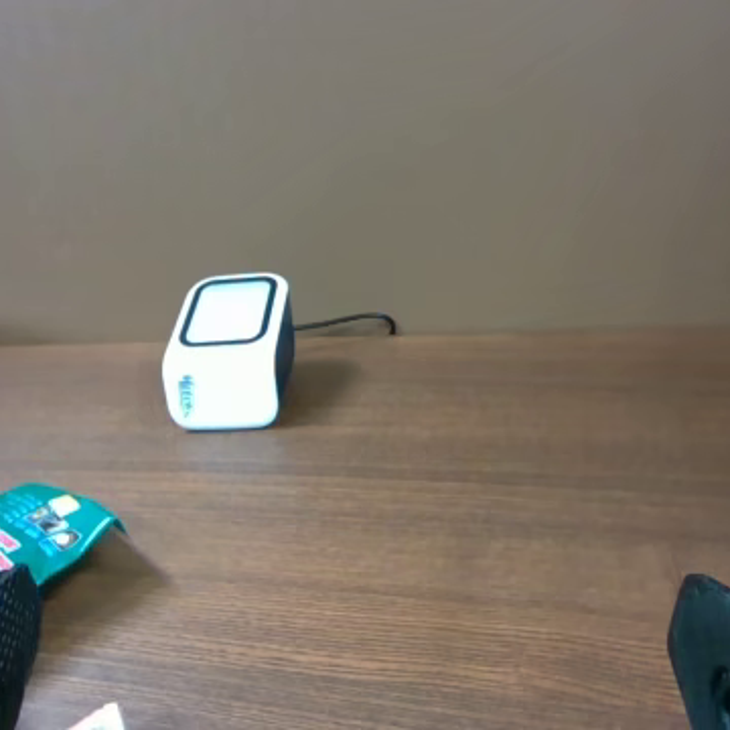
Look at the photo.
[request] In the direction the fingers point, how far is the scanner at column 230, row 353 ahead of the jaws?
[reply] 38.3 cm.
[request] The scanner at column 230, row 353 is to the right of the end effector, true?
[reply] No.
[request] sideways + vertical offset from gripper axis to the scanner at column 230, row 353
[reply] 9.7 cm left, 12.9 cm down.
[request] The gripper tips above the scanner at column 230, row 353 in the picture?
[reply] No.
